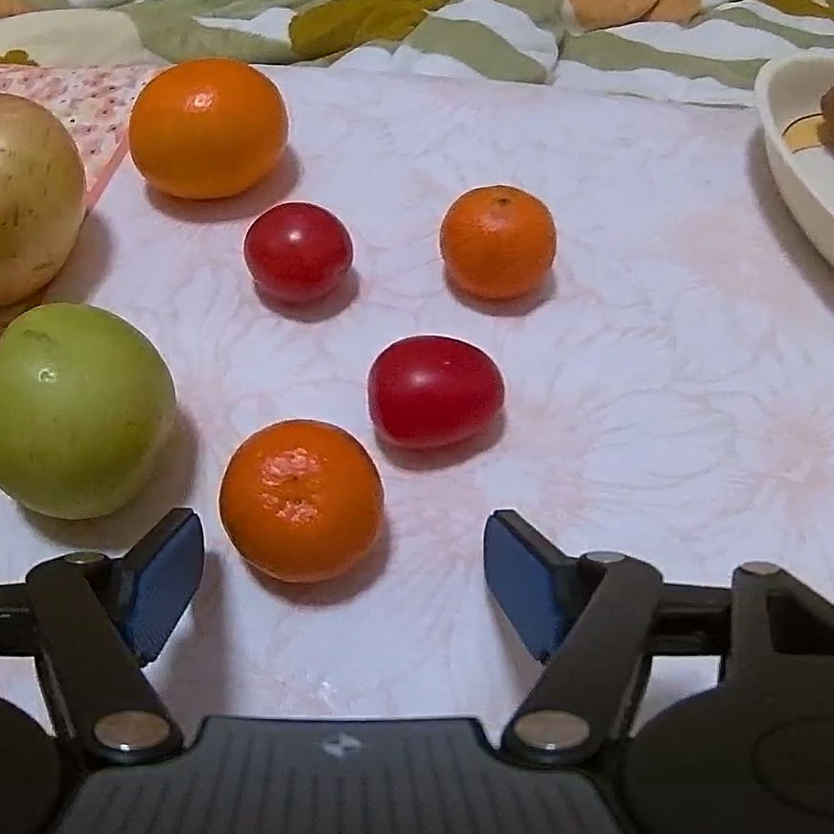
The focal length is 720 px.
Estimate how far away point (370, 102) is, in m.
0.291
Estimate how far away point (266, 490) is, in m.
0.150
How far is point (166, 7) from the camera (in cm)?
72.1
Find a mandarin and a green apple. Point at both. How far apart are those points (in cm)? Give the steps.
Mandarin: pixel (299, 498), depth ≈ 14.9 cm
Green apple: pixel (76, 402), depth ≈ 15.1 cm
Gap across the image ≈ 5.3 cm
Depth gap = 15.1 − 14.9 = 0.2 cm
Total distance = √(gap across the image² + depth gap²) = √(5.3² + 0.2²) = 5.3 cm
